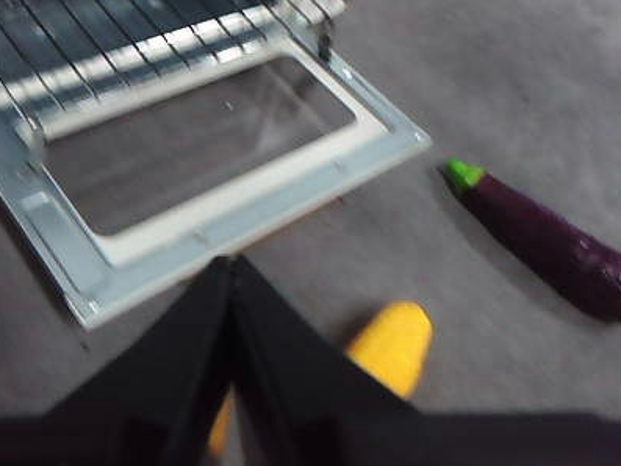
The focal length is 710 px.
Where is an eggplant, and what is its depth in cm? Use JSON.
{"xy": [587, 272], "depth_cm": 49.5}
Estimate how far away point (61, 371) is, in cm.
40.2
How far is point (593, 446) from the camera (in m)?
0.053
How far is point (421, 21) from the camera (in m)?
0.708
